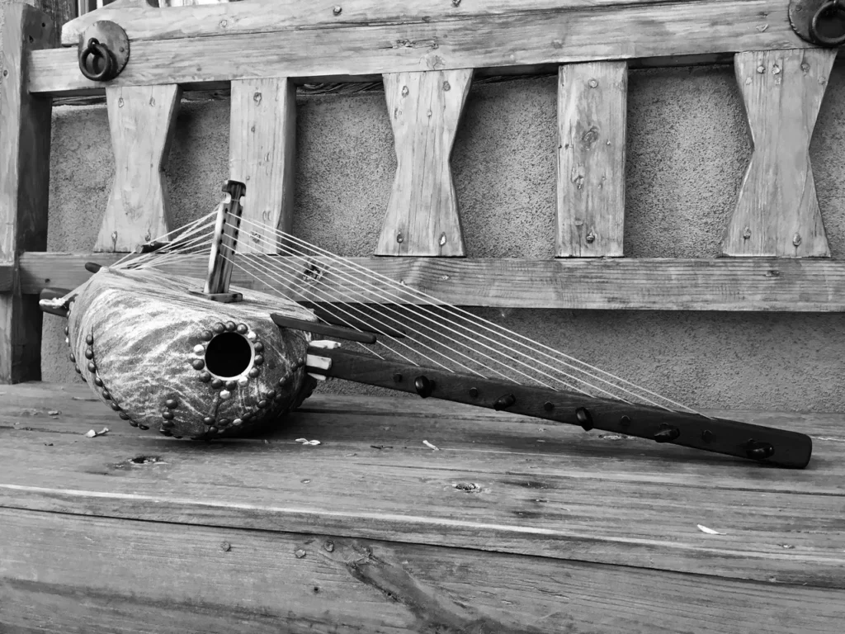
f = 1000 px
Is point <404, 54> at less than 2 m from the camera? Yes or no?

Yes.

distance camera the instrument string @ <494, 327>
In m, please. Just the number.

1.40

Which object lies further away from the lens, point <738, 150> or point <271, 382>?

point <738, 150>

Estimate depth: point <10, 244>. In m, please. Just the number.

1.45

